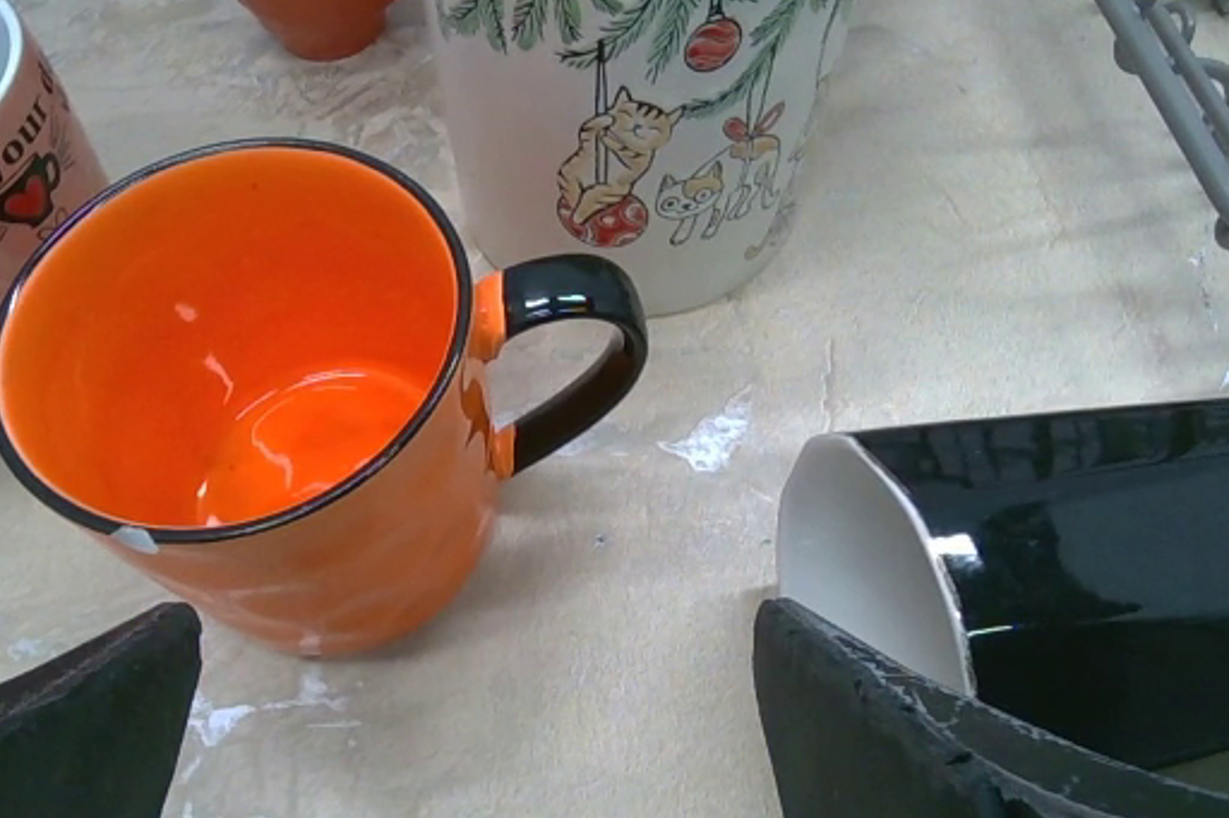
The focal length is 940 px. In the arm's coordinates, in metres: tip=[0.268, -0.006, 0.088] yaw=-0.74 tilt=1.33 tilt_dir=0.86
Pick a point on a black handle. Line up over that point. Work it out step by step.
Black handle: pixel (558, 289)
Going straight down, the gripper lands at: (518, 731)
Error right in the image ~ 0.015 m
Error up in the image ~ 0.067 m
Image right, in the arm's axes = (cos(yaw), sin(yaw)) = (cos(-0.74), sin(-0.74)) = (0.738, -0.674)
Image up, in the arm's axes = (-sin(yaw), cos(yaw)) = (0.674, 0.738)
Move = error right * image right + error up * image up = 0.015 * (0.738, -0.674) + 0.067 * (0.674, 0.738) = (0.056, 0.039) m
Target = tip + move = (0.268, -0.006) + (0.056, 0.039) = (0.324, 0.033) m
Distance to move = sqrt(0.056**2 + 0.039**2) = 0.068 m
Lined up already (within 0.02 m)? 0.068 >= 0.02, so no
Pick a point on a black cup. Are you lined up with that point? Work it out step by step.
Black cup: pixel (1071, 567)
Going straight down, the gripper lands at: (518, 731)
Error right in the image ~ 0.090 m
Error up in the image ~ 0.004 m
Image right, in the arm's axes = (cos(yaw), sin(yaw)) = (cos(-0.74), sin(-0.74)) = (0.738, -0.674)
Image up, in the arm's axes = (-sin(yaw), cos(yaw)) = (0.674, 0.738)
Move = error right * image right + error up * image up = 0.090 * (0.738, -0.674) + 0.004 * (0.674, 0.738) = (0.069, -0.058) m
Target = tip + move = (0.268, -0.006) + (0.069, -0.058) = (0.337, -0.064) m
Distance to move = sqrt(0.069**2 + (-0.058)**2) = 0.090 m
Lined up (within 0.02 m)? 0.090 >= 0.02, so no
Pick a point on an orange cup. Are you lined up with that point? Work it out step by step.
Orange cup: pixel (238, 361)
Going straight down, the gripper lands at: (518, 731)
Error right in the image ~ -0.067 m
Error up in the image ~ 0.085 m
Image right, in the arm's axes = (cos(yaw), sin(yaw)) = (cos(-0.74), sin(-0.74)) = (0.738, -0.674)
Image up, in the arm's axes = (-sin(yaw), cos(yaw)) = (0.674, 0.738)
Move = error right * image right + error up * image up = -0.067 * (0.738, -0.674) + 0.085 * (0.674, 0.738) = (0.008, 0.108) m
Target = tip + move = (0.268, -0.006) + (0.008, 0.108) = (0.276, 0.102) m
Distance to move = sqrt(0.008**2 + 0.108**2) = 0.108 m
Lined up (within 0.02 m)? 0.108 >= 0.02, so no
